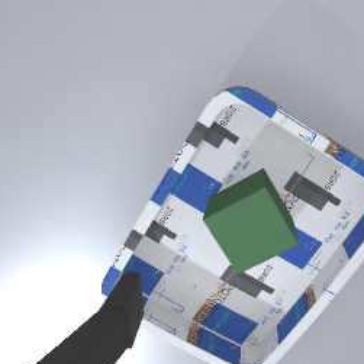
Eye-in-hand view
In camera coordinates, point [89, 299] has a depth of 324 millimetres.
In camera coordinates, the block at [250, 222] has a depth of 237 millimetres.
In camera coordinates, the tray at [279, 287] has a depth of 292 millimetres.
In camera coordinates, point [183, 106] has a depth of 268 millimetres.
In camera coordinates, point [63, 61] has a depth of 273 millimetres.
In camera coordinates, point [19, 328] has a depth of 348 millimetres.
